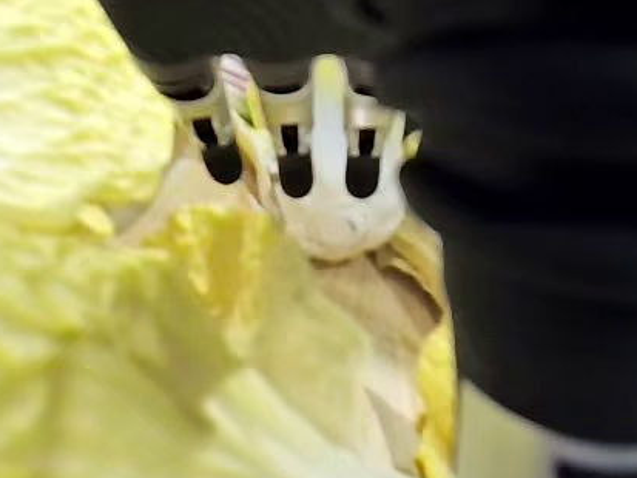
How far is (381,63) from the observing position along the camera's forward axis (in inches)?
2.63

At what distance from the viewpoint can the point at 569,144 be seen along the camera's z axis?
5.1cm

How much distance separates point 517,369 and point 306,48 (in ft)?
0.196

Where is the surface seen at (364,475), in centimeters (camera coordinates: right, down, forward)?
(1.6, 8.2, 15.8)

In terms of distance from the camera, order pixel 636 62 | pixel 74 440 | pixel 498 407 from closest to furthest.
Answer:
pixel 636 62 → pixel 498 407 → pixel 74 440

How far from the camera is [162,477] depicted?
0.454 feet

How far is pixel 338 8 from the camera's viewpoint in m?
0.066

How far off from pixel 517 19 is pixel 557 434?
0.172 ft

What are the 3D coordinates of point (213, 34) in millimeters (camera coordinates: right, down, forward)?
(-18, -35, 82)

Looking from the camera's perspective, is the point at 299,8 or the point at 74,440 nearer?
the point at 299,8

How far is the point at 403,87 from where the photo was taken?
63 millimetres

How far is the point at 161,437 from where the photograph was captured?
0.478 ft

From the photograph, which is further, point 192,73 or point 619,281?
point 192,73

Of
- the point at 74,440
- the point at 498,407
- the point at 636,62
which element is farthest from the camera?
the point at 74,440

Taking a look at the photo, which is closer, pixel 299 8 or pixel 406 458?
pixel 299 8

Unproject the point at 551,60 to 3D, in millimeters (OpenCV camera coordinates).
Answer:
(23, -18, 49)

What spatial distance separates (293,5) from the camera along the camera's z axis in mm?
71

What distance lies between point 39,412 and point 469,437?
12.9 cm

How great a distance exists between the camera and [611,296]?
0.053 meters

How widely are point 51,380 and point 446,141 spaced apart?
146 mm

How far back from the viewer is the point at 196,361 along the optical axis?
159 mm

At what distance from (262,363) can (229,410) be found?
0.021 meters

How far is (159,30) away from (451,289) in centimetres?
6.8
